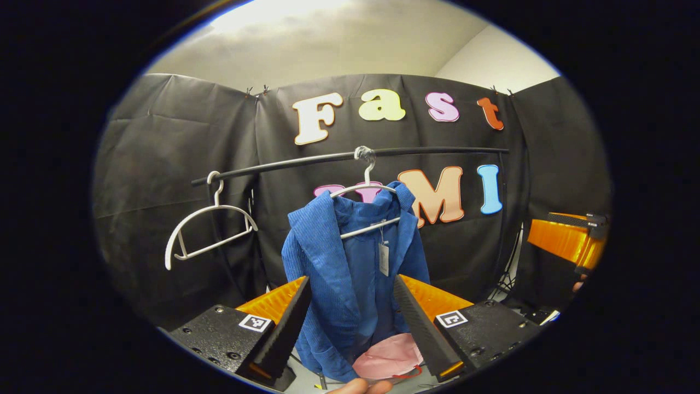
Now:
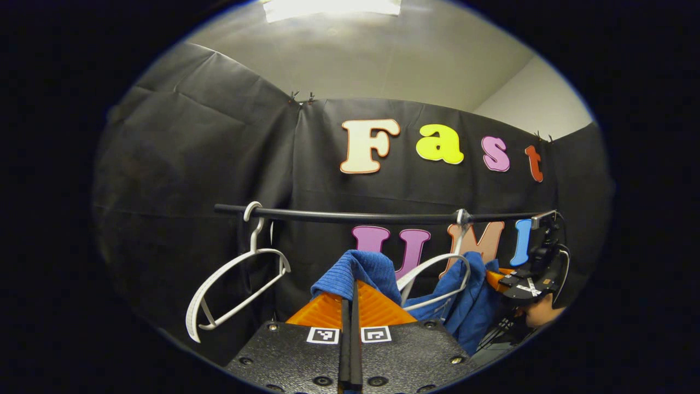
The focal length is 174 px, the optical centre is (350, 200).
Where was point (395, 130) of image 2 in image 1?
[338, 101]
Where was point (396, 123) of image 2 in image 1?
[339, 96]
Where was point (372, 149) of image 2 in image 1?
[319, 120]
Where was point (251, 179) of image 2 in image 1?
[223, 166]
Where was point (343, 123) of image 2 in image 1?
[293, 105]
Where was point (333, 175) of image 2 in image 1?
[291, 149]
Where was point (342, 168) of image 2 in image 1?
[296, 141]
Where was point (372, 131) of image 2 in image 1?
[318, 106]
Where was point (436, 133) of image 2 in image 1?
[377, 97]
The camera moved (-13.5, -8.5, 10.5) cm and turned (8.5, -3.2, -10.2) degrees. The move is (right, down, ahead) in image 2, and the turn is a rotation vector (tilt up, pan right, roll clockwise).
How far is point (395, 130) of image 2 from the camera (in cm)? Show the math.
Match in image 1: (338, 101)
Lens distortion: too large to triangulate
Depth ≈ 74.7 cm
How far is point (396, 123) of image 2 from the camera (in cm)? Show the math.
Match in image 1: (339, 96)
Lens distortion: too large to triangulate
Depth ≈ 75.4 cm
